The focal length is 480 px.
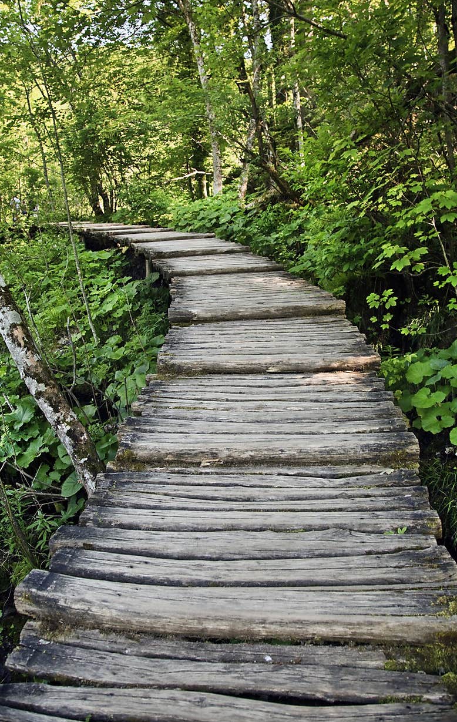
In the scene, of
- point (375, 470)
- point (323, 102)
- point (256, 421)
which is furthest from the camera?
point (323, 102)

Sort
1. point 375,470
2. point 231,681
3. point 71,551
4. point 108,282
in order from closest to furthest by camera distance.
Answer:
1. point 231,681
2. point 71,551
3. point 375,470
4. point 108,282

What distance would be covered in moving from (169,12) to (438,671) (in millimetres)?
15465

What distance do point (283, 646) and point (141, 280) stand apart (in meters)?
7.93

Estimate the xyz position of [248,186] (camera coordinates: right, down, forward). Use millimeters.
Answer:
(520, -4478, 12260)

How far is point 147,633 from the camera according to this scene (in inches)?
71.5

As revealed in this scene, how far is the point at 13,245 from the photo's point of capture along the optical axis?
34.7 ft

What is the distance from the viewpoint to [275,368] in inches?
153

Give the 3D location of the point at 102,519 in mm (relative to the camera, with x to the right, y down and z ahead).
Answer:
(-632, 796, 2382)

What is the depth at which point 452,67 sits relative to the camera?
15.1 ft

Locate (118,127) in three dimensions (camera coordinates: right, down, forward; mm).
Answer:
(-3159, -6684, 13716)

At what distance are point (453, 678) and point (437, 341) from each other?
386 centimetres

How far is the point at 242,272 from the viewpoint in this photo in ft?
22.6

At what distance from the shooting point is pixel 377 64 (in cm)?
432

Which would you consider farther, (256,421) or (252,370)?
(252,370)

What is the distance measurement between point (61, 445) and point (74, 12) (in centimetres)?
506

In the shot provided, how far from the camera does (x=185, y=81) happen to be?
12417mm

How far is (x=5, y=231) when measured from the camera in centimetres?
1011

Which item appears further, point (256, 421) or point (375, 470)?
point (256, 421)

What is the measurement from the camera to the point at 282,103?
44.1ft

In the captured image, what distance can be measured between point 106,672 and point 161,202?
13115 mm

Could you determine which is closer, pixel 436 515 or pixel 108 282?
pixel 436 515

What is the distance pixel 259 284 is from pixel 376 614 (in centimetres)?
483
